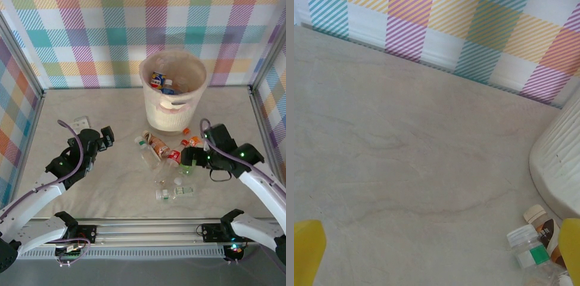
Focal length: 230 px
from the fingertips, is the white-capped bottle at (527, 247) under 60 centimeters away
=> Yes.
